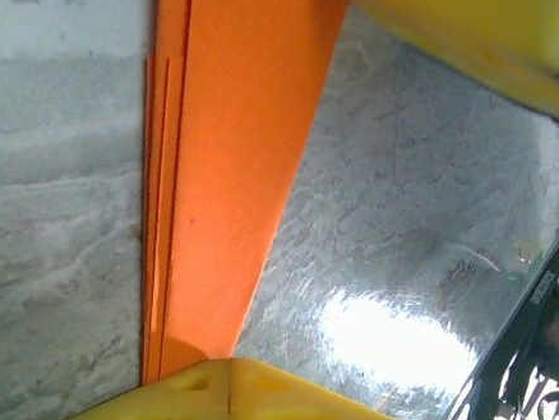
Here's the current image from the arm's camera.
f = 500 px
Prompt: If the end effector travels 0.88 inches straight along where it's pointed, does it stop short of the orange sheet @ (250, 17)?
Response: No

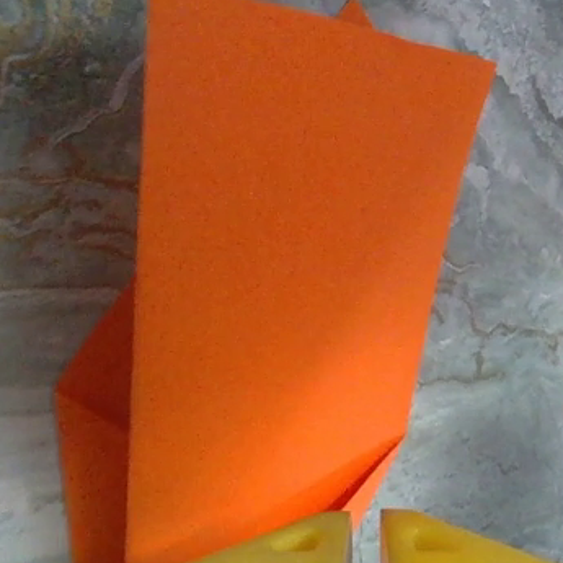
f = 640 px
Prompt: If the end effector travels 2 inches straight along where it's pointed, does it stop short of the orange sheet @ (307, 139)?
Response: No

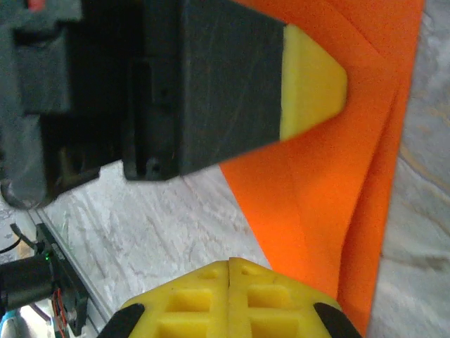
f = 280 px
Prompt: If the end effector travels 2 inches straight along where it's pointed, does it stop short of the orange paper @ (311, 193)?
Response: No

